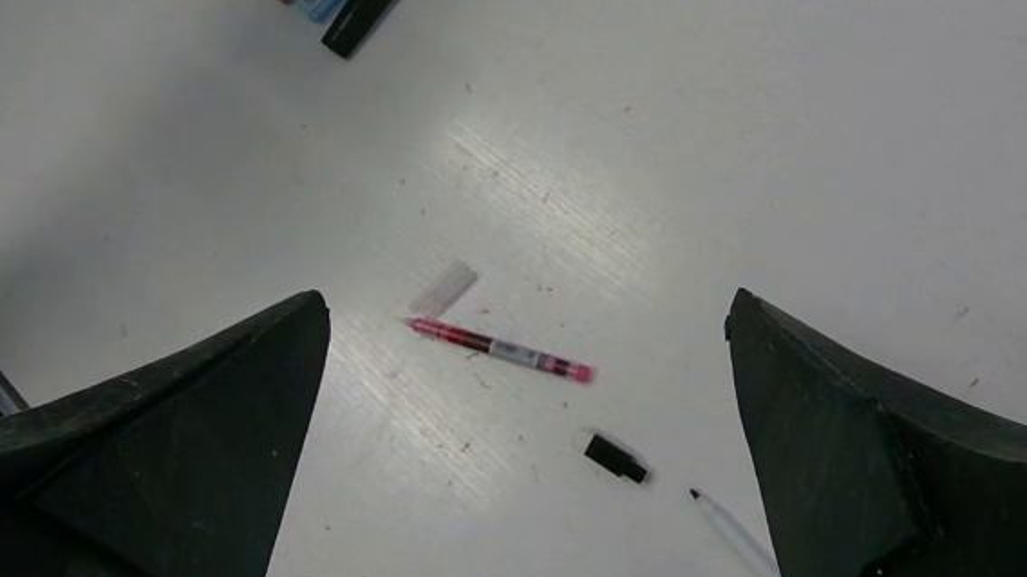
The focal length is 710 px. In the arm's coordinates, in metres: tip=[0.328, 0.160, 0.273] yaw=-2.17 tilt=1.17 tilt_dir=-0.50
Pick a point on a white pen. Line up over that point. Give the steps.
White pen: at (729, 529)
Where the gripper would land: (657, 385)
Error right in the picture ≈ 0.034 m
Error up in the picture ≈ -0.073 m
Picture right, in the arm's axes = (cos(yaw), sin(yaw)) = (cos(-2.17), sin(-2.17)) = (-0.564, -0.826)
Picture up, in the arm's axes = (-sin(yaw), cos(yaw)) = (0.826, -0.564)
Move = error right * picture right + error up * picture up = 0.034 * (-0.564, -0.826) + (-0.073) * (0.826, -0.564) = (-0.079, 0.013) m
Goal = tip + move = (0.328, 0.160) + (-0.079, 0.013) = (0.249, 0.173) m
Distance to move = sqrt((-0.079)^2 + 0.013^2) = 0.080 m
Lined up before the move (within 0.02 m)? 0.080 >= 0.02, so no
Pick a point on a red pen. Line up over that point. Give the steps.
Red pen: at (436, 330)
Where the gripper would land: (657, 385)
Error right in the picture ≈ -0.130 m
Error up in the picture ≈ 0.034 m
Picture right, in the arm's axes = (cos(yaw), sin(yaw)) = (cos(-2.17), sin(-2.17)) = (-0.564, -0.826)
Picture up, in the arm's axes = (-sin(yaw), cos(yaw)) = (0.826, -0.564)
Move = error right * picture right + error up * picture up = -0.130 * (-0.564, -0.826) + 0.034 * (0.826, -0.564) = (0.101, 0.088) m
Goal = tip + move = (0.328, 0.160) + (0.101, 0.088) = (0.429, 0.248) m
Distance to move = sqrt(0.101^2 + 0.088^2) = 0.134 m
Lined up before the move (within 0.02 m)? 0.134 >= 0.02, so no
